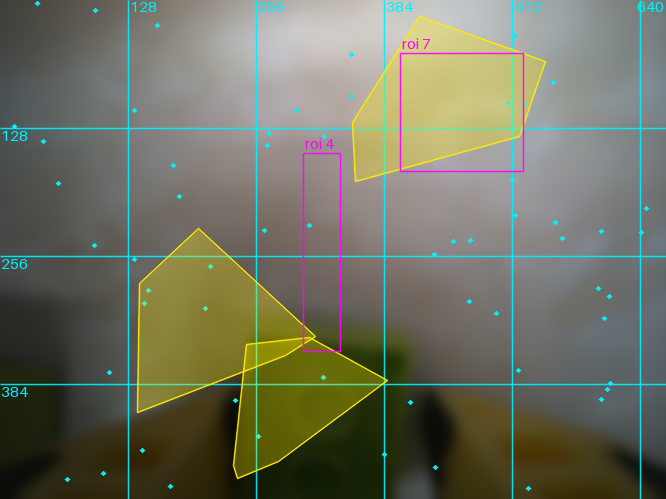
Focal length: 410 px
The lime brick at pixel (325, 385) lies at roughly 8.6 cm from the camera.
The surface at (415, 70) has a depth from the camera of 8.3 cm.
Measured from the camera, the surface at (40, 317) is 9.4 cm away.
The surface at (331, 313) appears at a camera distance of 9.1 cm.
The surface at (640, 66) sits 8.1 cm from the camera.
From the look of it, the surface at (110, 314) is 9.4 cm from the camera.
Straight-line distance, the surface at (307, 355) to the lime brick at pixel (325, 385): 0.8 cm.
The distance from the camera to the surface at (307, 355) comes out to 8.5 cm.
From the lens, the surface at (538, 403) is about 9.2 cm away.
